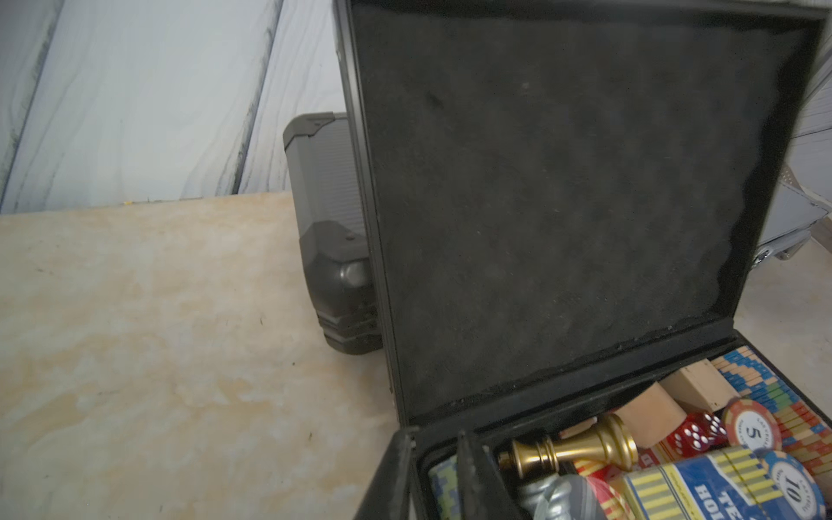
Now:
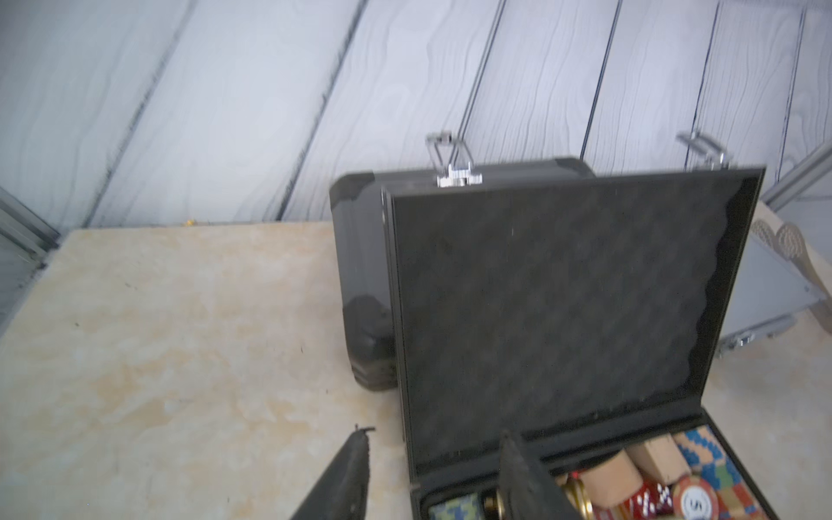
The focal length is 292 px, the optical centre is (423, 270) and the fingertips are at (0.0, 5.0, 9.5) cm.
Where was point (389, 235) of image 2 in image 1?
[348, 78]
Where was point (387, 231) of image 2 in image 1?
[345, 72]
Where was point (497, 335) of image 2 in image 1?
[505, 244]
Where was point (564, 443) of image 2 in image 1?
[588, 378]
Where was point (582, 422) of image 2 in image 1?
[605, 355]
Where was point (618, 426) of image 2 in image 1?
[647, 356]
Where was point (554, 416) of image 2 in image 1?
[573, 350]
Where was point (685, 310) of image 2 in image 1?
[720, 215]
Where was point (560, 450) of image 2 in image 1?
[584, 387]
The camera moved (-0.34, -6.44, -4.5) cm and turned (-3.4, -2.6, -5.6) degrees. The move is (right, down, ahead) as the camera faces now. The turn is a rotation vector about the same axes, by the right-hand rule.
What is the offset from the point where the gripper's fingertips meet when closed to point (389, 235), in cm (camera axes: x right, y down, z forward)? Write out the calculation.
Same point in image 1: (348, 78)
Lens distortion: small
With the camera's turn undone = (348, 78) rotated by (3.4, 2.6, 5.6) degrees = (380, 48)
Shift in y = 48 − 235 = -187 px
Pixels from centre = 48 − 270 = -222 px
Depth = (focal length × move down − pixels from centre × move ahead) / shift = (292 × (-6.44) − (-222) × (-4.5)) / (-187) = (-1880.48 − 999) / (-187) = -2879.48 / (-187) = 15.4 cm
Right of the camera = (x − centre x) × depth / focal length = (389 − 423) × 15.4 / 292 = -1.8 cm
Down from the camera = (y − centre y) × depth / focal length = (235 − 270) × 15.4 / 292 = -1.8 cm
From the fingertips = (right, down, depth) − fingertips = (-1.8, -1.8, 15.4) − (0.0, 5.0, 9.5) = (-1.8, -6.8, 5.9) cm
Between the fingers? no
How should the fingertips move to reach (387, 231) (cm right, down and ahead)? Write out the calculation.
Same point in image 1: (345, 72)
Lens distortion: small
With the camera's turn undone = (345, 72) rotated by (3.4, 2.6, 5.6) degrees = (377, 41)
Shift in y = 41 − 231 = -190 px
Pixels from centre = 41 − 270 = -229 px
Depth = (focal length × move down − pixels from centre × move ahead) / shift = (292 × (-6.44) − (-229) × (-4.5)) / (-190) = (-1880.48 − 1030.5) / (-190) = -2910.98 / (-190) = 15.3 cm
Right of the camera = (x − centre x) × depth / focal length = (387 − 423) × 15.3 / 292 = -1.9 cm
Down from the camera = (y − centre y) × depth / focal length = (231 − 270) × 15.3 / 292 = -2.0 cm
From the fingertips = (right, down, depth) − fingertips = (-1.9, -2.0, 15.3) − (0.0, 5.0, 9.5) = (-1.9, -7.0, 5.8) cm
Between the fingers? no
